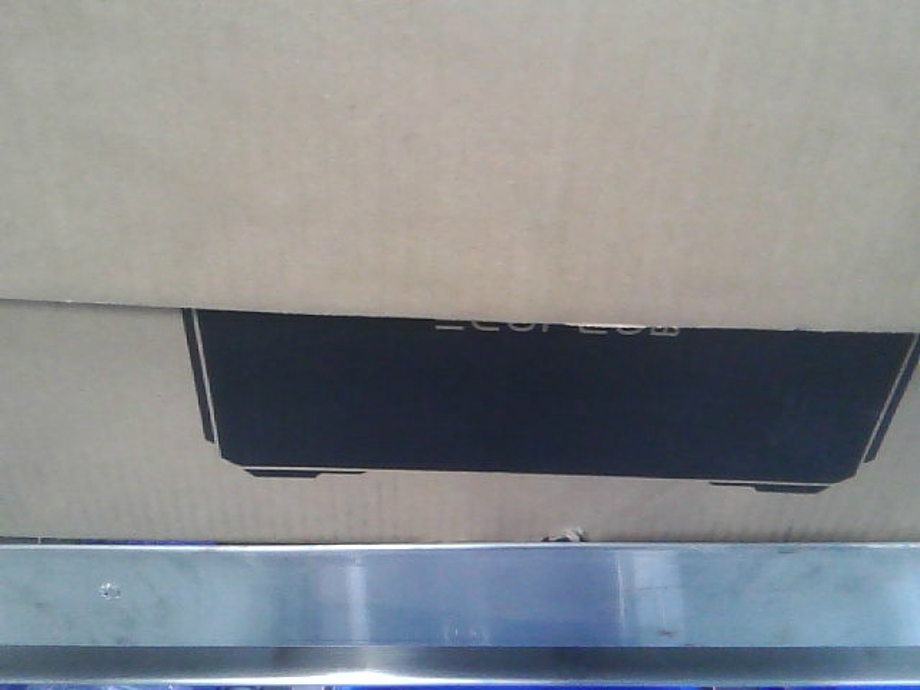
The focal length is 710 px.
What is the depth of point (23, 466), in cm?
27.3
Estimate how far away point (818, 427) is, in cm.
26.3
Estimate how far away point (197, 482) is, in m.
0.277
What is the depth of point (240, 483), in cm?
27.8
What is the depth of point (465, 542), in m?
0.293
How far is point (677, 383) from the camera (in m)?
0.253
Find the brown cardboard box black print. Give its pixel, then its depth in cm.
(288, 316), 24.0 cm
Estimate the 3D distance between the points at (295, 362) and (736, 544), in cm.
19.3
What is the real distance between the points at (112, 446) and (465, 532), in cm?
14.1
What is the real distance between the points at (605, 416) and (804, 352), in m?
0.072
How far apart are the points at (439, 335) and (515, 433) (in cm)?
5.0
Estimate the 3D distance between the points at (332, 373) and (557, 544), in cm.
11.9
